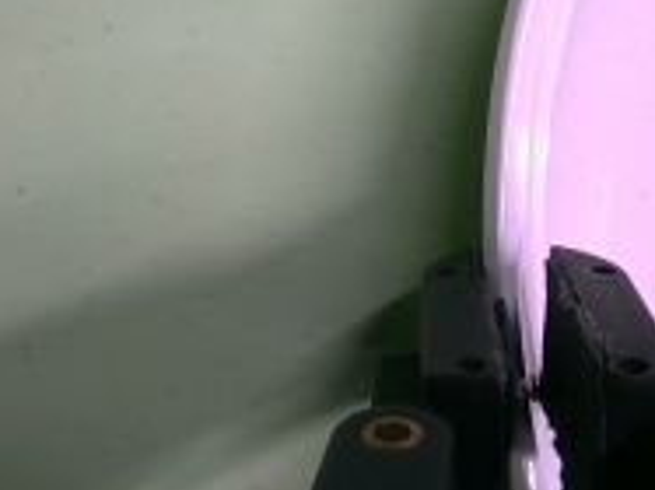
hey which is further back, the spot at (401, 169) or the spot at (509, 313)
the spot at (401, 169)
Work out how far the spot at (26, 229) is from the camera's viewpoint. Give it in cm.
8.9 centimeters
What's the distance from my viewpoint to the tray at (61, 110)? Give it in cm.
9.2 centimeters
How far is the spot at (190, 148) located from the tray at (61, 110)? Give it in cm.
1.6 centimeters
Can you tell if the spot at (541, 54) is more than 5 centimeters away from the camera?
yes
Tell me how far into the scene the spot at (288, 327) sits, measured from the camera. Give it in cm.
10.7 centimeters
